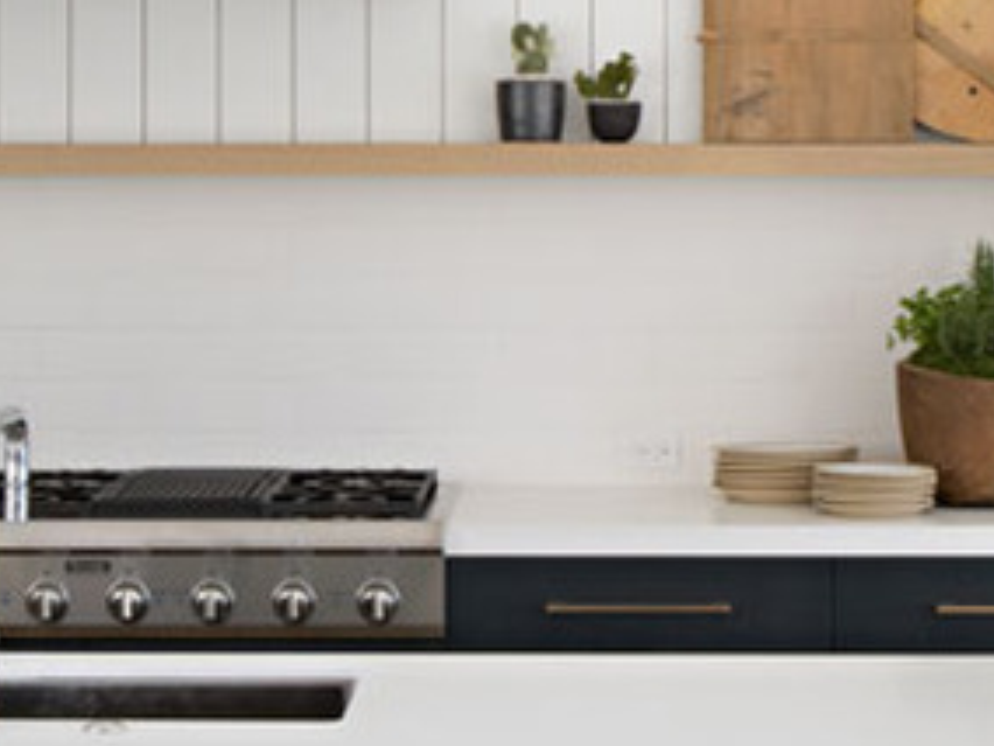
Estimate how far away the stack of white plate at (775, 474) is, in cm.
515.6
